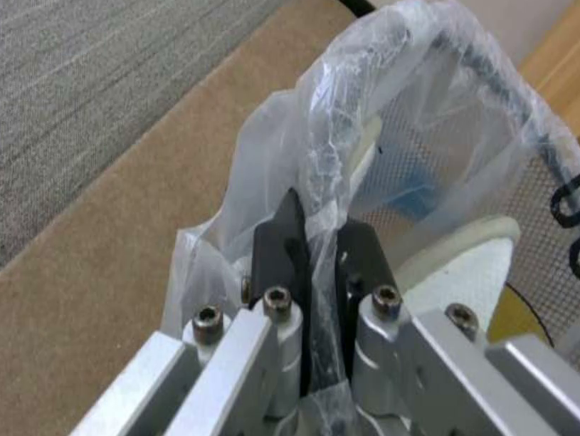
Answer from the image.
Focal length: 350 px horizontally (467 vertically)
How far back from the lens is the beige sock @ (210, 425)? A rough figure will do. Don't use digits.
not in this picture
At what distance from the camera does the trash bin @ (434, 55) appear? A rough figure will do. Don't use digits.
six inches
